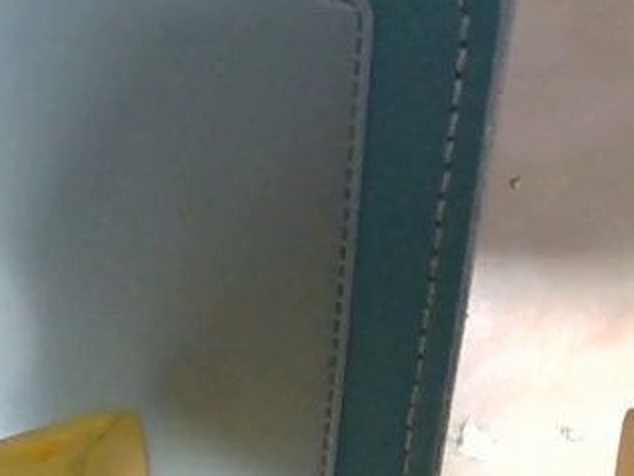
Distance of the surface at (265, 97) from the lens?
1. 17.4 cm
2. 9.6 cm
2.
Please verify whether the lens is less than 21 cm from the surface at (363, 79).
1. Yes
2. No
1.
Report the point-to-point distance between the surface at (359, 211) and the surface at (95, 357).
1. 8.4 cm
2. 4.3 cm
2.
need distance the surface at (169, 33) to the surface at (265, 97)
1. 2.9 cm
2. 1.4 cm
2.
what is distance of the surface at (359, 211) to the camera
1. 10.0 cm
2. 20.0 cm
1.
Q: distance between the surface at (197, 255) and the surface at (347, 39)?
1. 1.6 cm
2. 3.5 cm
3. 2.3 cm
2.
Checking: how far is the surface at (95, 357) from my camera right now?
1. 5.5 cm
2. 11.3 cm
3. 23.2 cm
2.
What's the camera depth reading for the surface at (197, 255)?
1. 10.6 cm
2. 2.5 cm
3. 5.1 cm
1.
